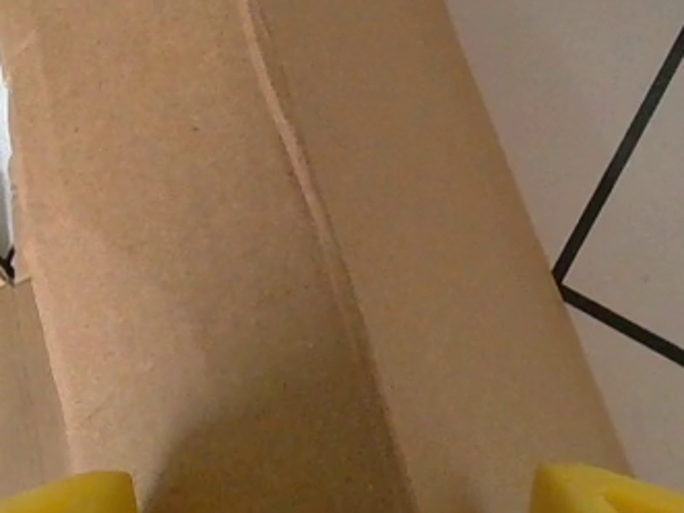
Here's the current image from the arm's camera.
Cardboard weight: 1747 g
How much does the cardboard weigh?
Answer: The cardboard weighs 1747 g.
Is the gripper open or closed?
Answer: Open
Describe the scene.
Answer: A large piece of brown cardboard with a raised crease running along it fills most of the view. To the right is a pale surface with dark lines that meet at a corner, like floor tiles. Two yellow gripper tips show at the bottom corners, and a shadow falls across the lower part of the cardboard.
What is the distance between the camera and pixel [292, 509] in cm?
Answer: 8 cm
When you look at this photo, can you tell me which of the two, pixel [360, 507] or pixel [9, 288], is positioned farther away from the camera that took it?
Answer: pixel [9, 288]
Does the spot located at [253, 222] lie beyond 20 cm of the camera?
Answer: no
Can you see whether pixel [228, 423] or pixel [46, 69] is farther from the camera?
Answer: pixel [46, 69]
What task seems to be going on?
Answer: The open gripper seems to be positioned over brown cardboard, but the exact task isn't clear.
